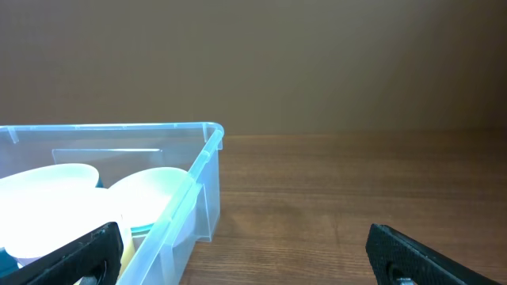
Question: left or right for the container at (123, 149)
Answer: left

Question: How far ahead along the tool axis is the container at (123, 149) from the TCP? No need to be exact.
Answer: Around 27 cm forward.

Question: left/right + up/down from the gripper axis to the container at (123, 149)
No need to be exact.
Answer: Shift 19 cm left and 10 cm down.

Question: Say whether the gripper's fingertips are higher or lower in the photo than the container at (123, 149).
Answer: In the photo, the gripper's fingertips appear lower than the container at (123, 149).

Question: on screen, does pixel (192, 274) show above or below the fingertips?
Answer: Pixel (192, 274) appears below the fingertips in the photo.

